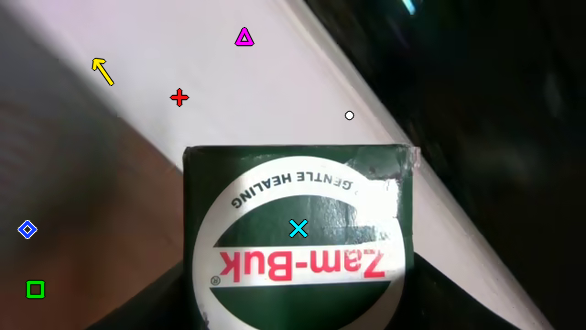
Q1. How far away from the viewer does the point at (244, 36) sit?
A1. approx. 43.7 centimeters

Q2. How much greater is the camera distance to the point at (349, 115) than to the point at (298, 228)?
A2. approx. 40.1 centimeters

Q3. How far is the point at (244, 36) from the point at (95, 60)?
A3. approx. 27.0 centimeters

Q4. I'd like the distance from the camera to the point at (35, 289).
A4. approx. 34.6 centimeters

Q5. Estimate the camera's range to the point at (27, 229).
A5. approx. 36.8 centimeters

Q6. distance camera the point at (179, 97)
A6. approx. 50.6 centimeters

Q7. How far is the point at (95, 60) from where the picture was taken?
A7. approx. 49.9 centimeters

